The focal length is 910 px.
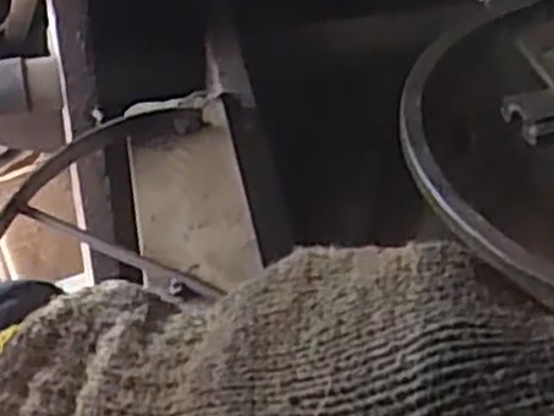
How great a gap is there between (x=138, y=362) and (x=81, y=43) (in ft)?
0.950

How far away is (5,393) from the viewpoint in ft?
0.669

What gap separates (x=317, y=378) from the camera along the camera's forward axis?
17.3cm

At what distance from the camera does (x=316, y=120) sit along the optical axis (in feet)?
1.866

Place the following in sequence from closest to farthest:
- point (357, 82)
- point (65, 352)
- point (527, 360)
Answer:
1. point (527, 360)
2. point (65, 352)
3. point (357, 82)

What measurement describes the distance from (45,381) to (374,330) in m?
0.079

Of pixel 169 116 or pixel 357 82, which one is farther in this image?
pixel 357 82

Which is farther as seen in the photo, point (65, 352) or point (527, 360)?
point (65, 352)

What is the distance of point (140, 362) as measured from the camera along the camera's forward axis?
20.2 centimetres

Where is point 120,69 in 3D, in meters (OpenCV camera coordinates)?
(-0.089, -0.078, 0.504)

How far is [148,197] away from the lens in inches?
15.84

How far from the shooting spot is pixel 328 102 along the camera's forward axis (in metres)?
0.560

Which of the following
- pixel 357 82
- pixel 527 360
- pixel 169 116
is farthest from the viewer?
pixel 357 82

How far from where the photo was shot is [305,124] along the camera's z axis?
0.569 meters

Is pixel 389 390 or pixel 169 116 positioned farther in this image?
pixel 169 116

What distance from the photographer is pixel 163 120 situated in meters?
0.437

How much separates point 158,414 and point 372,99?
1.302ft

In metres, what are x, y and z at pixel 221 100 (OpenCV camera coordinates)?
(-0.027, -0.053, 0.448)

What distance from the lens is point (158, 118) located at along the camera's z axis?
1.432 feet

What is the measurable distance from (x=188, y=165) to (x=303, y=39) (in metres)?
0.169

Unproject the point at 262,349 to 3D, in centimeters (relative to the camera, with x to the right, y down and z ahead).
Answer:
(-0.3, 2.8, 18.4)

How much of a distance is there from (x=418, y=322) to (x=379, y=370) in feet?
0.039
